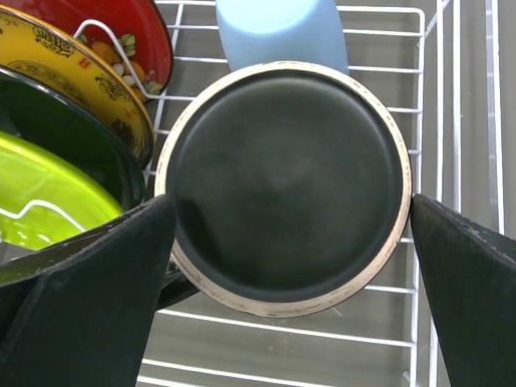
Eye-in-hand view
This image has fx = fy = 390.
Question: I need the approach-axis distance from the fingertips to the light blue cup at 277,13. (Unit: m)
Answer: 0.086

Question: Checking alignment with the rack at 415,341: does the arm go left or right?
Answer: right

